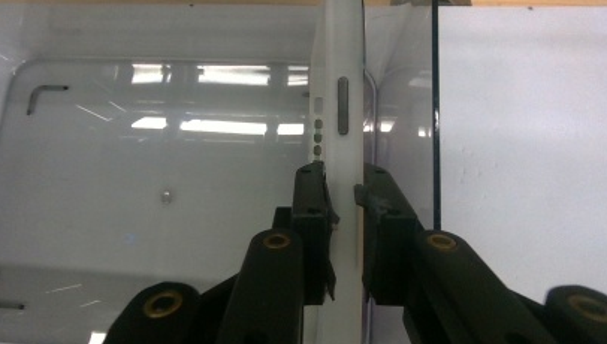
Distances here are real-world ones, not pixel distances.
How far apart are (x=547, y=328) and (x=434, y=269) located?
2.1 centimetres

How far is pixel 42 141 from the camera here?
19.4 cm

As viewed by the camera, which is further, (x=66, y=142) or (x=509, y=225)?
(x=66, y=142)

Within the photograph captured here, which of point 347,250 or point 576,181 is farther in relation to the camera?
point 576,181

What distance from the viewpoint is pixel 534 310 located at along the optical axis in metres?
0.06

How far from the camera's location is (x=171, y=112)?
0.19m

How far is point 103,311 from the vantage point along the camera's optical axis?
175 mm

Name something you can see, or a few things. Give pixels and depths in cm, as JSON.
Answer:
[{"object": "thin white slab", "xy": [343, 129], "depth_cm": 8.7}]

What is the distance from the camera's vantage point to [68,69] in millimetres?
201

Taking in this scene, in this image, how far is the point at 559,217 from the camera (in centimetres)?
16.4

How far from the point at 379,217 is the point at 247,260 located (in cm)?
3.1

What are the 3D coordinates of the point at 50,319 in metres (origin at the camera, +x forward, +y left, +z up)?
(0.176, 0.137, -0.080)

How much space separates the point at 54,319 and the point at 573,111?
0.993 ft

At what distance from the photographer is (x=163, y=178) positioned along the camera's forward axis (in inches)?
7.25

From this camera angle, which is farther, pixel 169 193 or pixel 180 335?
pixel 169 193

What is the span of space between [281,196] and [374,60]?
9.4 centimetres

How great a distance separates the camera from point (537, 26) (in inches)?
7.20

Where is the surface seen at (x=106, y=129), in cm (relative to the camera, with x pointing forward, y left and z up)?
(19.2, 11.6, 2.5)
